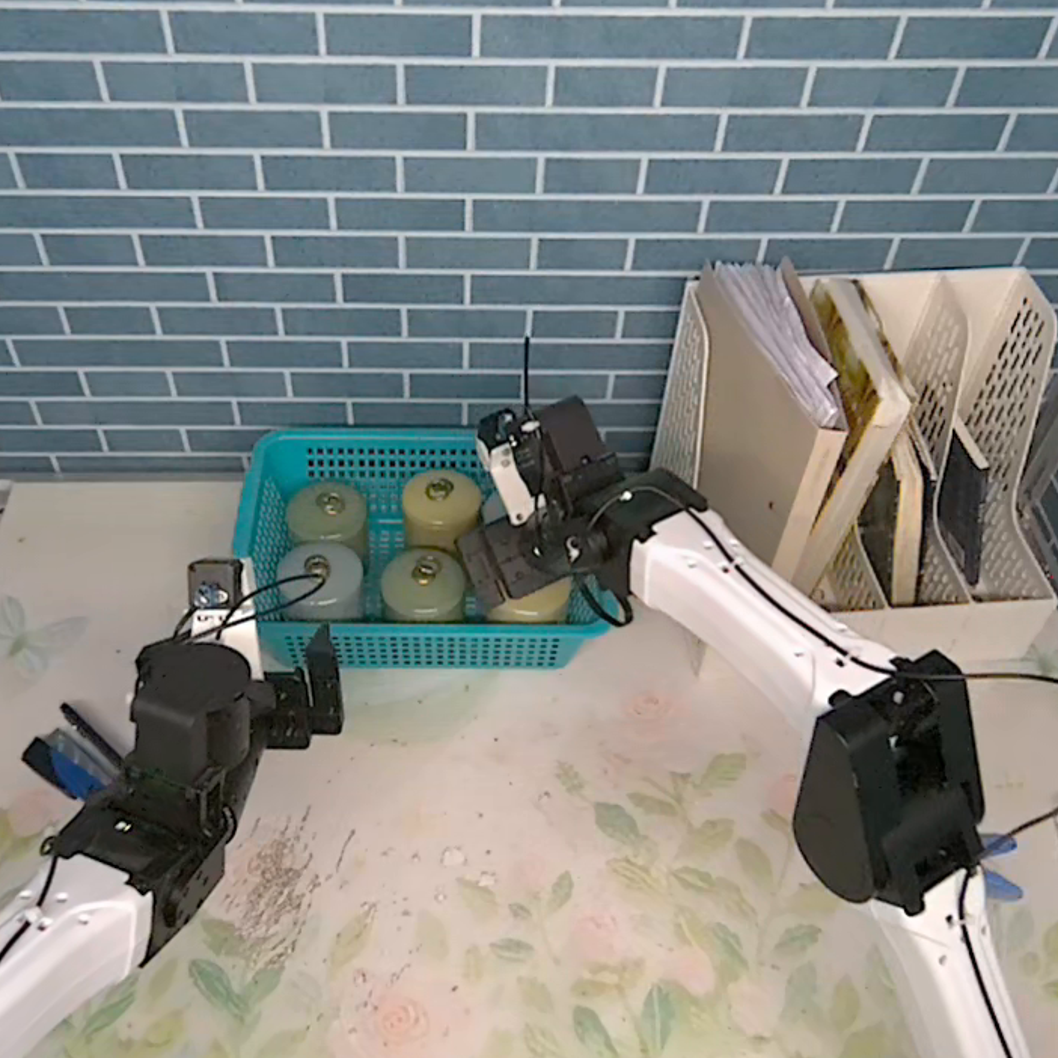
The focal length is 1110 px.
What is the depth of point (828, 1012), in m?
0.88
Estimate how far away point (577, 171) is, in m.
0.99
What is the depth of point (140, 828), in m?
0.64
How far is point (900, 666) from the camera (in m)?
0.62
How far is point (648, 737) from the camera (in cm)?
104.2
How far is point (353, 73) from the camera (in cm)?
92.0
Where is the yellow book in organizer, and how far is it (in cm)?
(859, 401), 94.4 cm
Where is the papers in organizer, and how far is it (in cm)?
(767, 303), 96.3 cm
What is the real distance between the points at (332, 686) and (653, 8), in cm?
58.7
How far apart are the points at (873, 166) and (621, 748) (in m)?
0.57
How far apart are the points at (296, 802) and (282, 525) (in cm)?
27.5
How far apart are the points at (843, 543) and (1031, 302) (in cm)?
28.2
